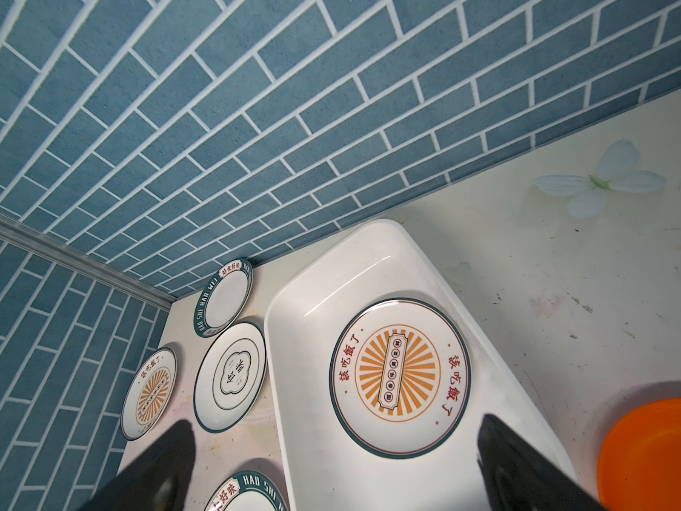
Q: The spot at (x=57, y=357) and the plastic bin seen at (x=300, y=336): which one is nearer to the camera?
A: The plastic bin seen at (x=300, y=336)
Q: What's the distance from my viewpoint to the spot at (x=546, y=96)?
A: 39.8 centimetres
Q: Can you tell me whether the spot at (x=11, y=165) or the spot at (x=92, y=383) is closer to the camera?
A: The spot at (x=11, y=165)
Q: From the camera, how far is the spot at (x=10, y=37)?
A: 33.5 centimetres
